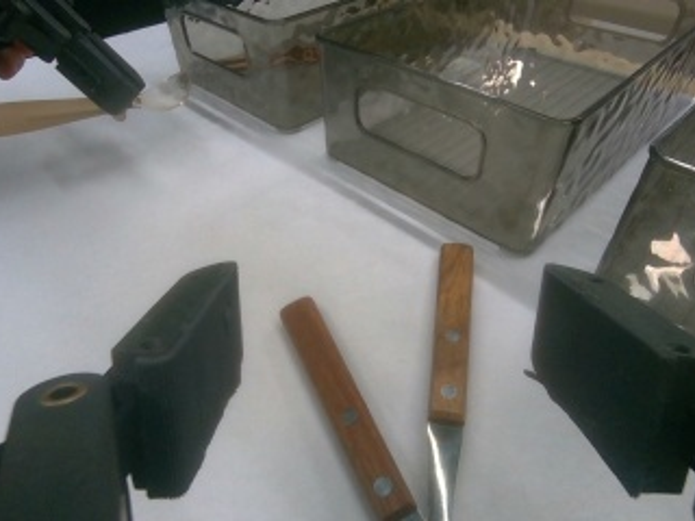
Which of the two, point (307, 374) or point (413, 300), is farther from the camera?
point (413, 300)

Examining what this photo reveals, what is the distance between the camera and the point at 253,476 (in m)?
0.166

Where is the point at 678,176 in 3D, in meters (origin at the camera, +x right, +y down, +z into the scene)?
(0.116, -0.029, 0.165)

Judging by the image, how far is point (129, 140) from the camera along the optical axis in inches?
13.26

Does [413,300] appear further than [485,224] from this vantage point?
No

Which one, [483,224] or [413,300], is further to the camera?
[483,224]

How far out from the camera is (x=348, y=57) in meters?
0.252

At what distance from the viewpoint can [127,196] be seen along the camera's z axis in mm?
287

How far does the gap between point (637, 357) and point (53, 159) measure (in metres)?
0.358

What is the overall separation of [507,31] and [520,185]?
26.0 cm

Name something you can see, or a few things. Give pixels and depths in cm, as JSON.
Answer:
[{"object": "spoon", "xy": [31, 116], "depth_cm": 29.7}]

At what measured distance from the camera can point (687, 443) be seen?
71 millimetres

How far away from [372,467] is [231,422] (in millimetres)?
58

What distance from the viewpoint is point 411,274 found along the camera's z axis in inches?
9.29

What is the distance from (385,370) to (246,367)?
0.058m

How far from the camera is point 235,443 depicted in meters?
0.174

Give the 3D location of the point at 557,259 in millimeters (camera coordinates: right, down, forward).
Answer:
(107, -1, 242)

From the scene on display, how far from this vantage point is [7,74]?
28.4cm
